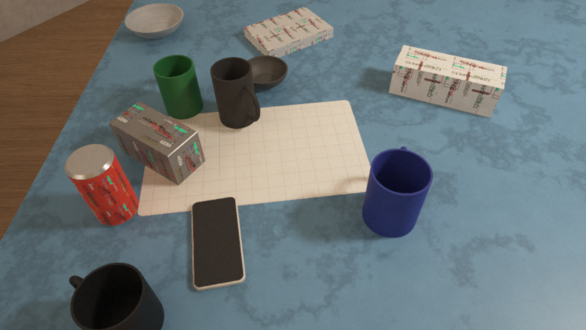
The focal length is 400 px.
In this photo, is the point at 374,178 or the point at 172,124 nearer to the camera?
the point at 374,178

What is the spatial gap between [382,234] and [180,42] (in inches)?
26.80

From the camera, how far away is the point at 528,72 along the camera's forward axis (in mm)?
863

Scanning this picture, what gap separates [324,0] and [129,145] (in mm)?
689

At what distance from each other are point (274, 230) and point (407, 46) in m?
0.47

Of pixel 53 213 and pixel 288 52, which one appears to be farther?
pixel 288 52

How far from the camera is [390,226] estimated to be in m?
0.58

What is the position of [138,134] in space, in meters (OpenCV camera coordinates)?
(-0.253, -0.050, 0.651)

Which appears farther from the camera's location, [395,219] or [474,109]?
[474,109]

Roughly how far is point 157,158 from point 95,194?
0.12 meters

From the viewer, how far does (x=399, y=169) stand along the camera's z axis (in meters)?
0.60

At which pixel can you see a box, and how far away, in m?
[158, 142], 0.639 m

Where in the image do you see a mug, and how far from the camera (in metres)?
[235, 92], 0.697 metres

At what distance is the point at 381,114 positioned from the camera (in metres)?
0.78

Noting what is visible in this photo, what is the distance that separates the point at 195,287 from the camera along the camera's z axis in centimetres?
54.6

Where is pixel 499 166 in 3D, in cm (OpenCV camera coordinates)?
(35.7, 0.3, 68.9)

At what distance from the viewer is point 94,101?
0.82 meters

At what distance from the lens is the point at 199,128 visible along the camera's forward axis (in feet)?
2.51

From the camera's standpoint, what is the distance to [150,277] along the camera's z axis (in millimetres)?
566
